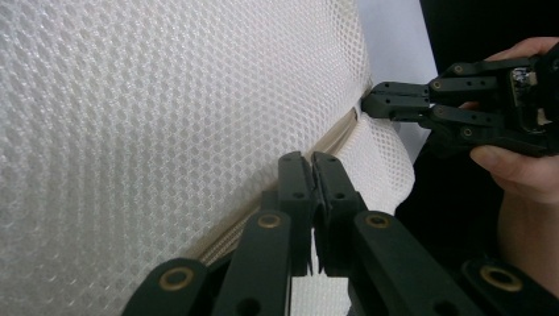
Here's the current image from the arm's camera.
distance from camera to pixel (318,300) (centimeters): 12.1
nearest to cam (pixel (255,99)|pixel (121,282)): pixel (121,282)
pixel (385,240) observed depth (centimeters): 6.1
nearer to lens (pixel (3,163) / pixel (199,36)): pixel (3,163)
